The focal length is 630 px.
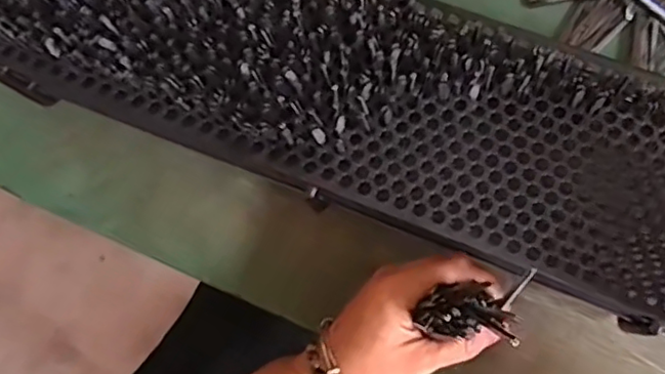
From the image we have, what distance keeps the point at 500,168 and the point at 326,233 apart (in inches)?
5.09

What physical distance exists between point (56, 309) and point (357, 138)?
2.948 ft

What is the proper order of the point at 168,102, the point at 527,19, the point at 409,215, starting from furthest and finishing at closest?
the point at 527,19, the point at 168,102, the point at 409,215

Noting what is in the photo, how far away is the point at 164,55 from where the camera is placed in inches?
15.80

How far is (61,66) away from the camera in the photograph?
42.2 cm

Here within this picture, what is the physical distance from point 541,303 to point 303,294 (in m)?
0.16

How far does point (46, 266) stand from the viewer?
3.646 feet

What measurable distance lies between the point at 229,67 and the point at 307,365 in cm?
18.3

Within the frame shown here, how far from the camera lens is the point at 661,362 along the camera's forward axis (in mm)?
396

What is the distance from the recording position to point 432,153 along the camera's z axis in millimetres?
379

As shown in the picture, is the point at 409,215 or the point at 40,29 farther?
the point at 40,29

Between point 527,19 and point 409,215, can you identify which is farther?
point 527,19

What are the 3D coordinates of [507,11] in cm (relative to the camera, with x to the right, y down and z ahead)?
(13.3, -13.3, 45.7)

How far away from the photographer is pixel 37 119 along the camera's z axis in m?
0.50

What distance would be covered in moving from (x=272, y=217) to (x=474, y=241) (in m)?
0.15

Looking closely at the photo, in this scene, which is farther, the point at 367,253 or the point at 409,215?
the point at 367,253

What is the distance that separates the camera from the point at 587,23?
0.44m

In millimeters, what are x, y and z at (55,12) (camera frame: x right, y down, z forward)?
(-168, -109, 412)

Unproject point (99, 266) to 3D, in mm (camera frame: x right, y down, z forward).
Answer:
(-376, 129, 1124)

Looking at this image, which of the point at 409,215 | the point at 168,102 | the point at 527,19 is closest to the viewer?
the point at 409,215

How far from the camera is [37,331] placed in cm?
113.1

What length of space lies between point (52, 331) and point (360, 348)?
35.72 inches

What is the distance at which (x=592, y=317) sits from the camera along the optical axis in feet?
1.35
